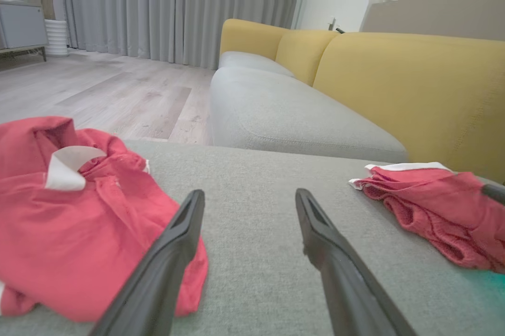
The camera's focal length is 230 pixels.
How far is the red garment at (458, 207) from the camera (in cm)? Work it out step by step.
True span ≈ 8.1 cm
Endpoints: (433, 244), (478, 179)
Span in the image = sqrt((478 - 433)^2 + (244 - 179)^2) = 79 px
Distance from the camera = focal length * true span / span in the image = 230 * 8.1 / 79 = 23.6 cm
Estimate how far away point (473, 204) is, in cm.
22.3
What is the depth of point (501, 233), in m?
0.208
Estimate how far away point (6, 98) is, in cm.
127.3
